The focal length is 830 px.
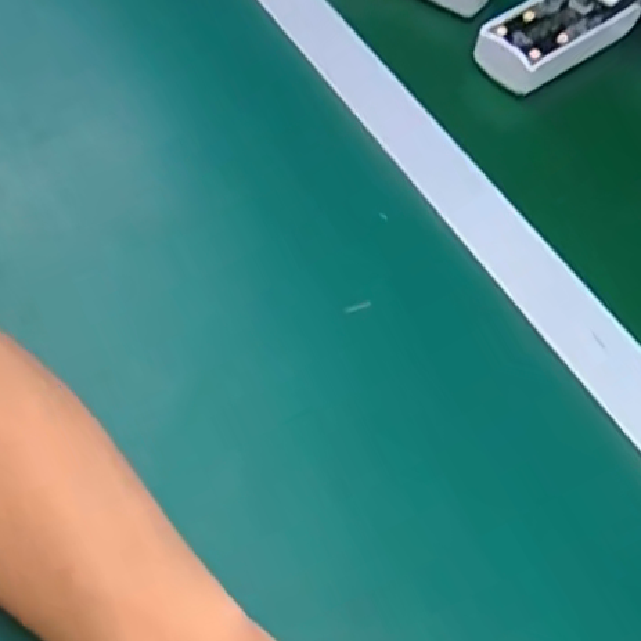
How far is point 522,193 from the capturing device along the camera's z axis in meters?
0.622

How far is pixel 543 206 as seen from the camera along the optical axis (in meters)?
0.625

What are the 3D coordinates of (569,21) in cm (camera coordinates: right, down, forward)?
(15.3, -18.5, 53.8)

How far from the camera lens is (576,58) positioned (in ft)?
1.766

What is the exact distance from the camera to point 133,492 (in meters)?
0.308

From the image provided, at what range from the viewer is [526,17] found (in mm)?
543

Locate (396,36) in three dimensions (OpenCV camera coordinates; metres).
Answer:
(0.052, -0.199, 0.595)

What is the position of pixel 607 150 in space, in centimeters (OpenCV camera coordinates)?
(19.8, -11.8, 60.4)

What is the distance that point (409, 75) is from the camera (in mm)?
601

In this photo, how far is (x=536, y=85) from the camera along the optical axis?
526 millimetres

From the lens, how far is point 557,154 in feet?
1.984

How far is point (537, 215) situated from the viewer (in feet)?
2.067

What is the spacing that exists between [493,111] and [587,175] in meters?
0.086
